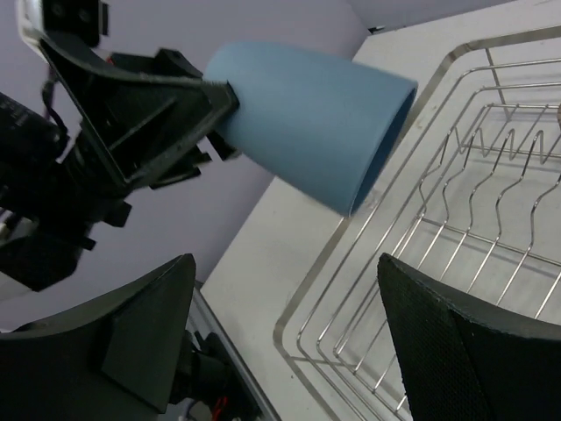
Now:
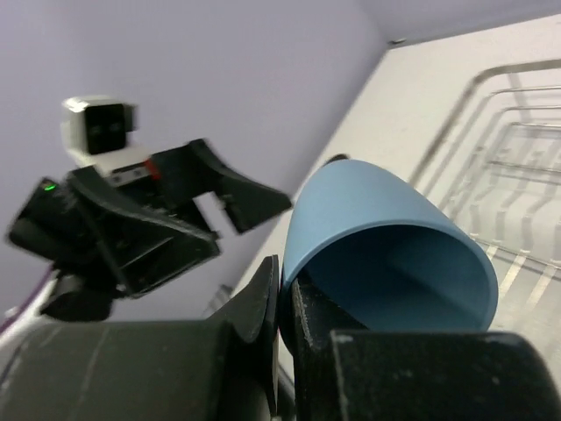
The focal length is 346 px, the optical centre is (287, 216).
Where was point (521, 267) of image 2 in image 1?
[490, 255]
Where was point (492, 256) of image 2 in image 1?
[460, 244]
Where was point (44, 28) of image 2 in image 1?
out of view
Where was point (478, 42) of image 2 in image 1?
[455, 25]
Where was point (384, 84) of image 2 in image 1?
hidden
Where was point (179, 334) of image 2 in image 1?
on the gripper
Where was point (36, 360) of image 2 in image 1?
on the gripper
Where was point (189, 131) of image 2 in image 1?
hidden
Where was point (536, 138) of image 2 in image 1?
[511, 119]
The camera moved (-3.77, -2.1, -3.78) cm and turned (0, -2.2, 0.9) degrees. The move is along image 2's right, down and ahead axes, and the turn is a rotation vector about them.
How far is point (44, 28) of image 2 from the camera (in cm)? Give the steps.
Same point in image 1: out of view, so can't triangulate
Estimated depth ≈ 55.7 cm
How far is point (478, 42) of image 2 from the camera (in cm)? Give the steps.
Same point in image 1: (455, 25)
Lens distortion: small
Corrected for the turn = (455, 25) rotated by (0, 2.2, -0.9) degrees = (469, 18)
Parallax in y = 18 - 42 = -24 px
Pixels from centre = 18 - 216 = -198 px
Depth = (focal length · move down - pixels from centre · move ahead) / parallax = (346 · (-2.1) - (-198) · (-3.78)) / (-24) = (-726.6 - 748.44) / (-24) = -1475.04 / (-24) = 61.5 cm
